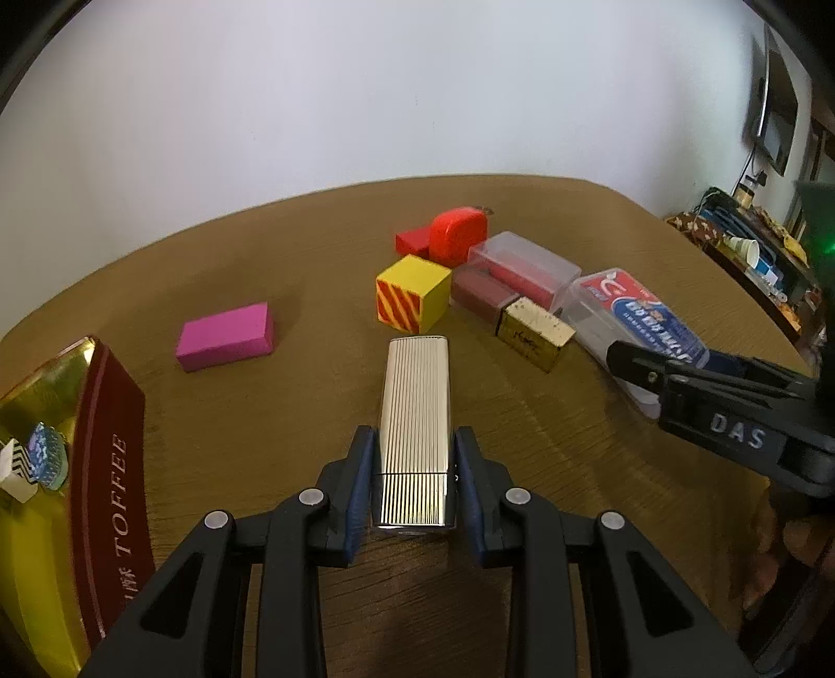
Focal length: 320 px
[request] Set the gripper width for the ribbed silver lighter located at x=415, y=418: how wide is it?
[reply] 25 millimetres.
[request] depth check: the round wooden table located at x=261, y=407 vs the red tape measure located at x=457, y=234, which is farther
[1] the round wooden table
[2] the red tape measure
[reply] [2] the red tape measure
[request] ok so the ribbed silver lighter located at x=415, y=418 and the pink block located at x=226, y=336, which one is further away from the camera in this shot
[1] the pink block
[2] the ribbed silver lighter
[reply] [1] the pink block
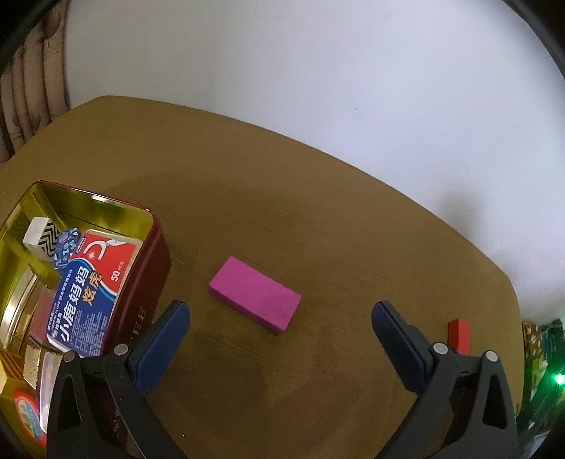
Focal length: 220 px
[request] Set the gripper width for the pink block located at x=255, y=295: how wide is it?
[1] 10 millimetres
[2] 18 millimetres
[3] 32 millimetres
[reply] [3] 32 millimetres
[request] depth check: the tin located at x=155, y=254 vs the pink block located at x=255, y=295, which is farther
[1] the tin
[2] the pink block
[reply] [2] the pink block
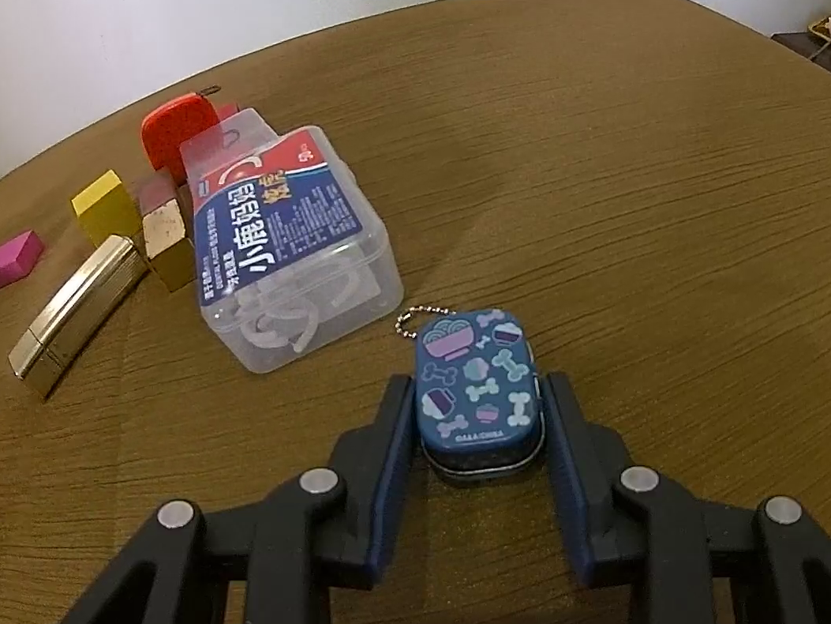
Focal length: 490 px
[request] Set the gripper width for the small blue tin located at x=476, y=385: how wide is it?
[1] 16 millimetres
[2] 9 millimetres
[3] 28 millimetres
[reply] [3] 28 millimetres
